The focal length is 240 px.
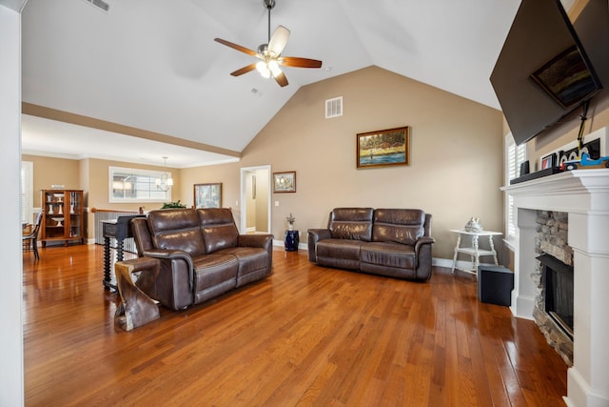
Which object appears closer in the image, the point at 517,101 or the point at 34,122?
the point at 517,101

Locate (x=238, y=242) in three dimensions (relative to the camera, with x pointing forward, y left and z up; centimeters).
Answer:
(369, 103, -61)

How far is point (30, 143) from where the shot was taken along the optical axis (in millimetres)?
5199

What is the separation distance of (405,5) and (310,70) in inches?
109

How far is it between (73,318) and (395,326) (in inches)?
122

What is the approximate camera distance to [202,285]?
257cm

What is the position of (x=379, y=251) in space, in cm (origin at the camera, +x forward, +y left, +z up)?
(362, -114, -72)

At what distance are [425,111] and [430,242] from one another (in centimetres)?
246

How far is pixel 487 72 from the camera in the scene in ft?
9.20

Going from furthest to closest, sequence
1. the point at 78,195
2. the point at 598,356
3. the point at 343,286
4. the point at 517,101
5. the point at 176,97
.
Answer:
the point at 78,195, the point at 176,97, the point at 343,286, the point at 517,101, the point at 598,356

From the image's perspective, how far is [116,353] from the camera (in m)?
1.81

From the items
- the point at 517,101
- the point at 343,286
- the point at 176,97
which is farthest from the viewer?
the point at 176,97

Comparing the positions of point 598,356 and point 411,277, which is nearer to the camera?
point 598,356

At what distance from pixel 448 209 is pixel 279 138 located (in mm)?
4123

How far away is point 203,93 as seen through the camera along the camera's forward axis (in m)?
4.68

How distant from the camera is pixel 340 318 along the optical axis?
7.68 ft

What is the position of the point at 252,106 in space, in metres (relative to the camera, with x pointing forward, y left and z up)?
(5.61, 1.22, 2.29)

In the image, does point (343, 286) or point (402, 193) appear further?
point (402, 193)

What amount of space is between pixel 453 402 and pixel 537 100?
218 centimetres

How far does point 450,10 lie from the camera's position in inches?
89.3

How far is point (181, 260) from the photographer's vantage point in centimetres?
247

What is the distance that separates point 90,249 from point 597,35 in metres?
8.28

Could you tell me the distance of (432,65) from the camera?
11.4 ft
